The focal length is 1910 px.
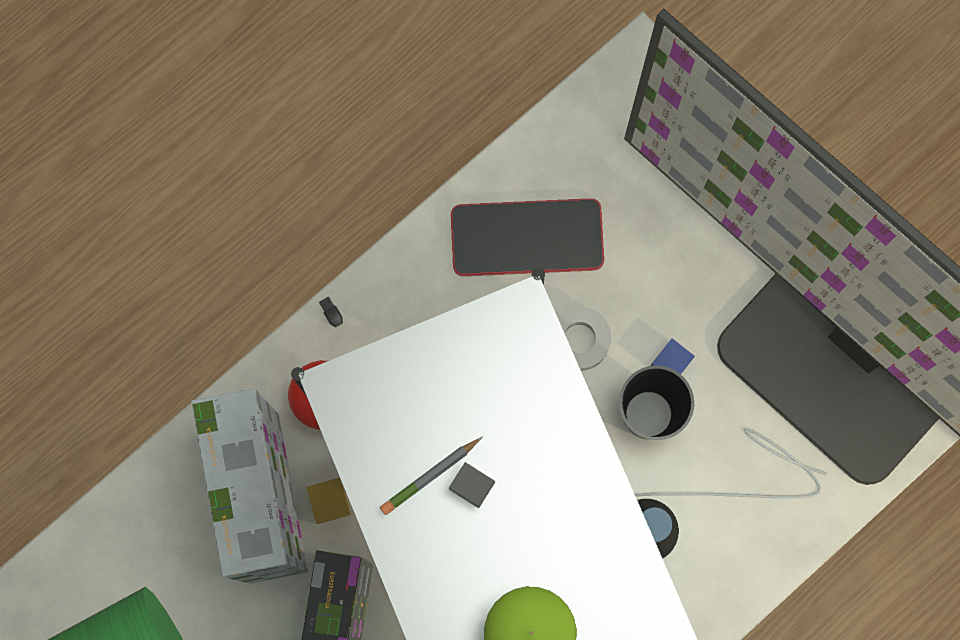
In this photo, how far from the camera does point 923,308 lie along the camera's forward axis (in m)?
1.594

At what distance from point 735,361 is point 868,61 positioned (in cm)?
103.5

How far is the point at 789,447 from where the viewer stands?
193.5cm

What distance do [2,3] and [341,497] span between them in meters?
1.285

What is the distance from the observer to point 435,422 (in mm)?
1398

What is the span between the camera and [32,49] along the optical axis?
2.840m

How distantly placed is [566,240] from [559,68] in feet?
3.001

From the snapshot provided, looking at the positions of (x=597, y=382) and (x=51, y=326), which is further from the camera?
(x=51, y=326)

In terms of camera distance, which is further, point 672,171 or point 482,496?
point 672,171

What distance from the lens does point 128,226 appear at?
279.4 cm

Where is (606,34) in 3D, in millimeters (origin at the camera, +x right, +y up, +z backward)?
(188, 424, -2839)

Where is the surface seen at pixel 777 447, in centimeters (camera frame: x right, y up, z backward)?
(30.1, -12.9, -193.3)

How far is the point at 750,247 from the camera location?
184.8 cm

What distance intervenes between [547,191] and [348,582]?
482mm

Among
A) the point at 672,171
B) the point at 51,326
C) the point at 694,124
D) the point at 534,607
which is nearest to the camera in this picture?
the point at 534,607

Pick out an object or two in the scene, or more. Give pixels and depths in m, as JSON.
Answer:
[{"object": "cup", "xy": [656, 403], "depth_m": 1.939}]

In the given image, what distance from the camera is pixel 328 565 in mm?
1742

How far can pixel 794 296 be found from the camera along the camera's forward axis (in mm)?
1951
